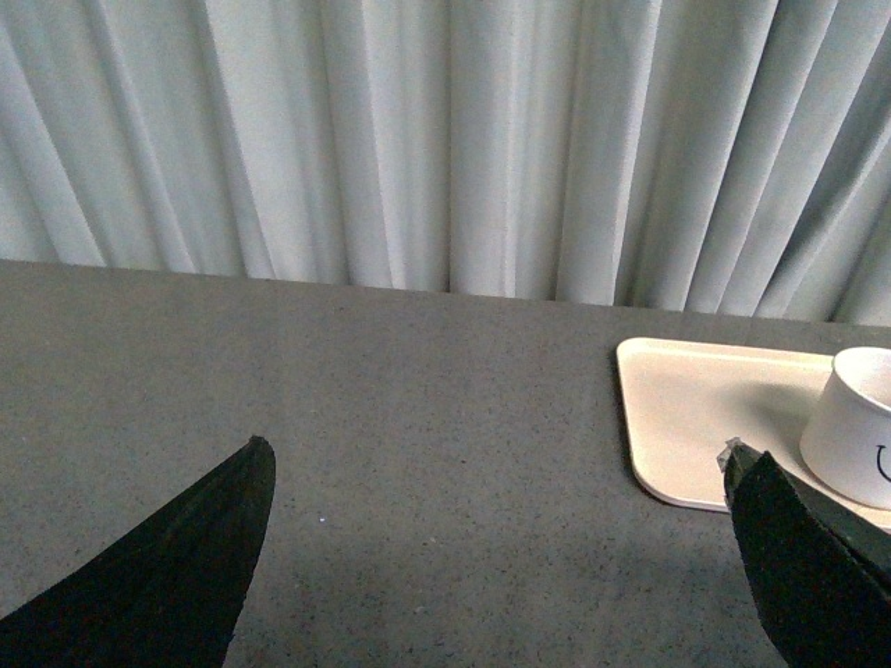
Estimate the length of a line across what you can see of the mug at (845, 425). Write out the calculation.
Actual size ≈ 11.0 cm
Endpoints: (845, 350), (845, 497)
Size in the image = 497 − 350 = 147 px
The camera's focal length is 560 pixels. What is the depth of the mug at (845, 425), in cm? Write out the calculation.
Distance = focal length × actual size / size in the image = 560 × 11.0 / 147 = 41.9 cm
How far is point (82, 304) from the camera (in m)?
0.686
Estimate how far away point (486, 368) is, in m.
0.568
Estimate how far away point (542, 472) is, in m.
0.436
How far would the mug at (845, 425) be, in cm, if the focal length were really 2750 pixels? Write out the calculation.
Distance = focal length × actual size / size in the image = 2750 × 11.0 / 147 = 205.8 cm
